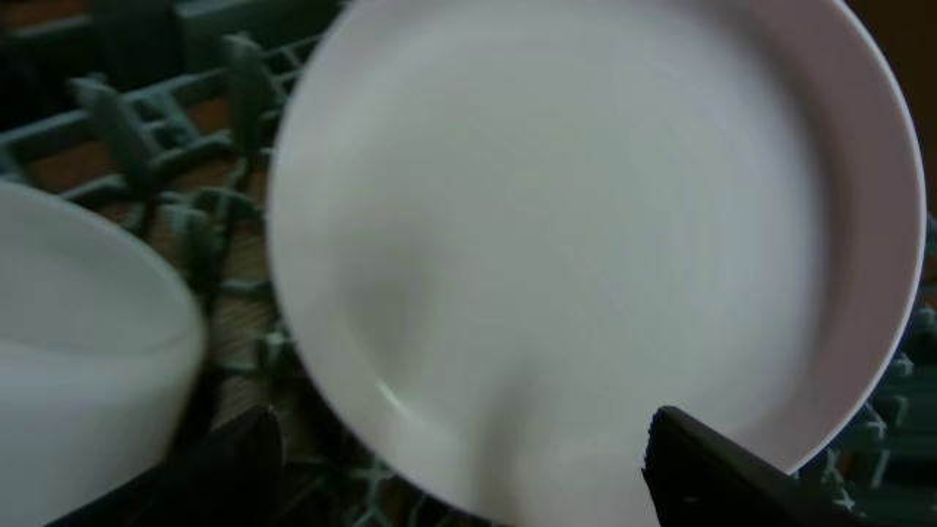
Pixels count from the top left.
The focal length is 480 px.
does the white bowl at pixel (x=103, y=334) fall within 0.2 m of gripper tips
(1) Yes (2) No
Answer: 1
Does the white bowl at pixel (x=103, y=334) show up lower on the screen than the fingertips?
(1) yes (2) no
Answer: 2
